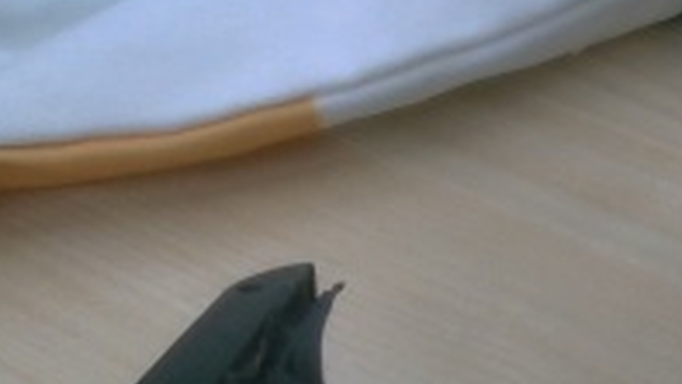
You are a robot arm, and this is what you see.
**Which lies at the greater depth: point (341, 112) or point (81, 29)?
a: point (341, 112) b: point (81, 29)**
b

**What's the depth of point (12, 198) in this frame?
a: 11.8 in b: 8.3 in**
b

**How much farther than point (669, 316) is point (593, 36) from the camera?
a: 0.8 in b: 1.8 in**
b

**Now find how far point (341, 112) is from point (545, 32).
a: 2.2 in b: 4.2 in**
a

